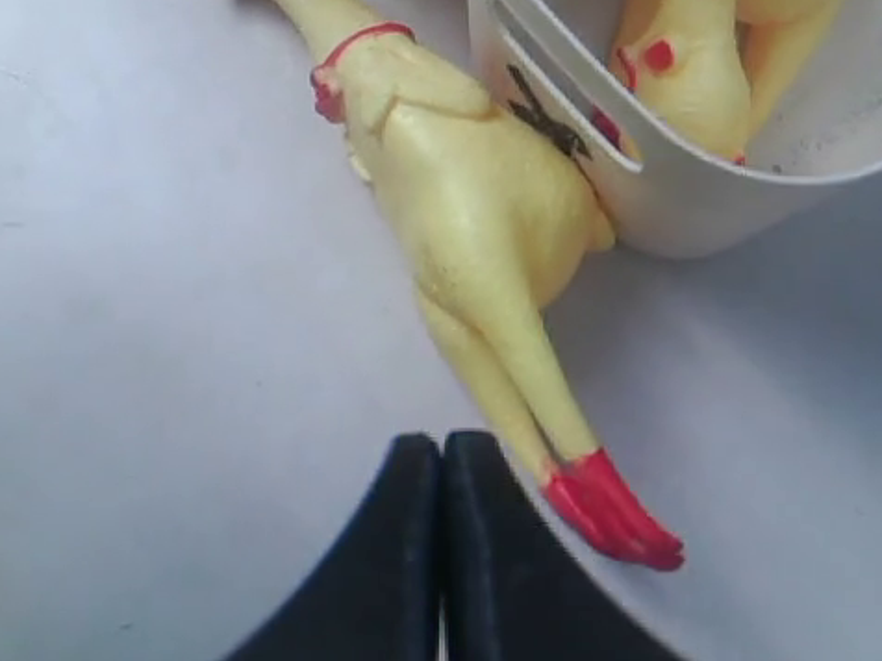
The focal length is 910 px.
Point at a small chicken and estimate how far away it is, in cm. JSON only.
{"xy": [495, 219], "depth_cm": 31.3}
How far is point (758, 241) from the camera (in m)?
0.398
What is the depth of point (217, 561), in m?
0.369
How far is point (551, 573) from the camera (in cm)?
8.2
